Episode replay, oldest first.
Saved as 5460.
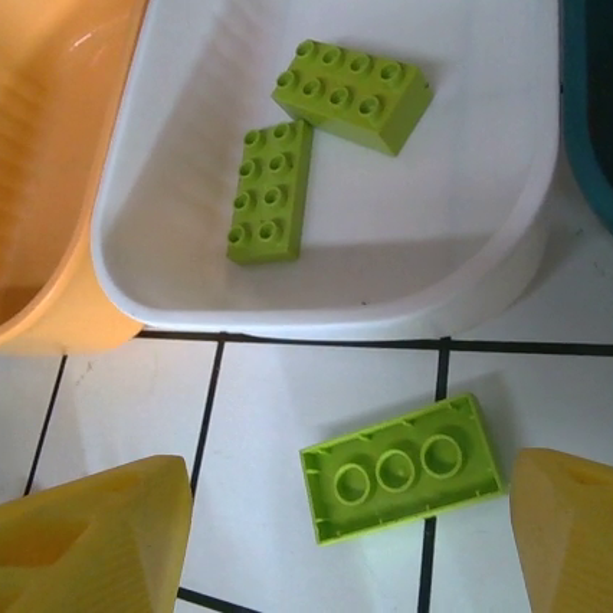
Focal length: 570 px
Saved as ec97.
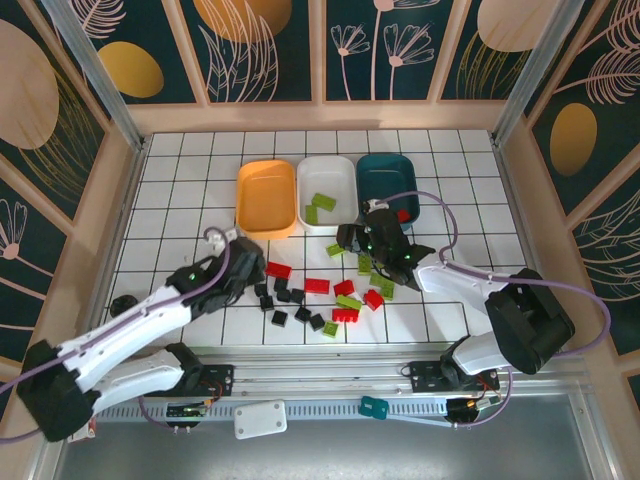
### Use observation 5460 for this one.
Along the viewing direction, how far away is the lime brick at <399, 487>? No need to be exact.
18 centimetres

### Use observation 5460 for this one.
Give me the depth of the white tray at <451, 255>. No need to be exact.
21 centimetres

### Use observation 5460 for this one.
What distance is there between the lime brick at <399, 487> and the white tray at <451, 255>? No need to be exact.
8 centimetres

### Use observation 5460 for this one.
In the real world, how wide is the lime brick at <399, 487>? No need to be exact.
3 centimetres

